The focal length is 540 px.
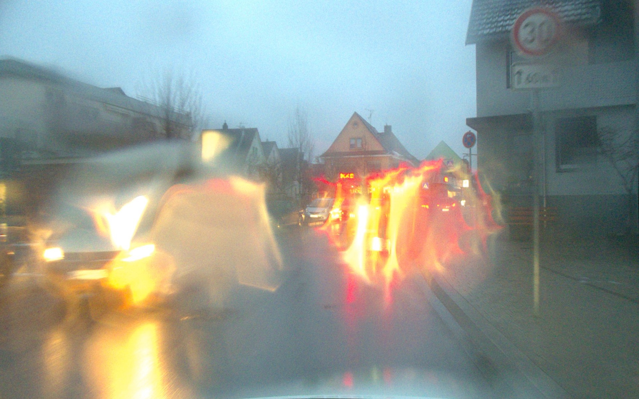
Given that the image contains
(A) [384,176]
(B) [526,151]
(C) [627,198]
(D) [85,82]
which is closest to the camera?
(C) [627,198]

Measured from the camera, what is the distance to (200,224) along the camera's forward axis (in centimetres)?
969

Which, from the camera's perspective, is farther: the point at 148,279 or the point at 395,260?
the point at 395,260

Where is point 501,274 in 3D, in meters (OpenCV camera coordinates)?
(3.41, 1.44, 10.36)

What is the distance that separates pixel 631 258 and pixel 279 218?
1741 cm

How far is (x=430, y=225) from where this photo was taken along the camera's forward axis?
30011mm

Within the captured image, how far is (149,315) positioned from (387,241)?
11.2 meters

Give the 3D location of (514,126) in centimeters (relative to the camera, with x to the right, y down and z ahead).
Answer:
(660, -230, 1869)

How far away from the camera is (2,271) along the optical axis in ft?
31.6

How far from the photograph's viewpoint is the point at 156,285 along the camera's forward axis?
815 centimetres

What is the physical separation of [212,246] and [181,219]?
1437 mm

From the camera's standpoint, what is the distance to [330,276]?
419 inches

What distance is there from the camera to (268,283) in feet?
31.2

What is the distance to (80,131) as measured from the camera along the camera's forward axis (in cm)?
3962

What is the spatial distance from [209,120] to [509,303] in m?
14.2

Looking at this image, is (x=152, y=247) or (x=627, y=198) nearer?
(x=152, y=247)

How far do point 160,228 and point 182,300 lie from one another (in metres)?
1.20

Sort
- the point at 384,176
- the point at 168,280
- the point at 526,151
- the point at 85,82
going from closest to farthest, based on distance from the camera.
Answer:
1. the point at 168,280
2. the point at 526,151
3. the point at 85,82
4. the point at 384,176

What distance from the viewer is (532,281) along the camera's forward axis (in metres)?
9.37

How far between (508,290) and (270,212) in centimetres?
1906

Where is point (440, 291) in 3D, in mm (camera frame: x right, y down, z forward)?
(1895, 1480, 8803)

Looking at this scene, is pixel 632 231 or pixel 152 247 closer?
pixel 152 247

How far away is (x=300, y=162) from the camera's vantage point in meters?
31.9
